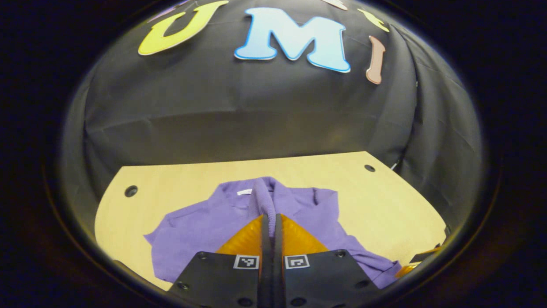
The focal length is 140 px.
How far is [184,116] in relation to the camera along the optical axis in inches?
15.21

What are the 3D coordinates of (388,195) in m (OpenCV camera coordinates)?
(0.374, 0.150, 0.328)

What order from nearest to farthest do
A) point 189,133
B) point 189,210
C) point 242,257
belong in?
point 242,257
point 189,210
point 189,133

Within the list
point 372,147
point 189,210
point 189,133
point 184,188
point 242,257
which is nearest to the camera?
point 242,257

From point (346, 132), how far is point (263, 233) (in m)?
0.554

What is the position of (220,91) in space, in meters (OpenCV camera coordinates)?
(-0.159, -0.214, 0.369)

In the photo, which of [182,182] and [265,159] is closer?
[182,182]

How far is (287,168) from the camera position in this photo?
458 millimetres

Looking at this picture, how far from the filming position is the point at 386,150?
0.639m

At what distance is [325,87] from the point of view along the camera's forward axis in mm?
399

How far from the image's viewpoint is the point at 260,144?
1.636ft

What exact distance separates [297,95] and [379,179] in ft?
1.450

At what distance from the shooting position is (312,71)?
359mm

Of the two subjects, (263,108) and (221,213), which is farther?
(263,108)

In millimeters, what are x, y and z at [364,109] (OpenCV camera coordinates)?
(371, -208, 466)

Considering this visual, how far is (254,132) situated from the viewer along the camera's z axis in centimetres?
47.1

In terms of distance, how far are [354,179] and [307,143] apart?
23.1cm

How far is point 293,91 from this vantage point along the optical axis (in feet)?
1.297

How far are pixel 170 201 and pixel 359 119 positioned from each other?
2.355 ft

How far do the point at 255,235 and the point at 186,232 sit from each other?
192 mm

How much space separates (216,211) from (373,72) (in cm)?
70.3

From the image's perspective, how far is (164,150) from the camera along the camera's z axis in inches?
16.72

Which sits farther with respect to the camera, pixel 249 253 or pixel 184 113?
pixel 184 113
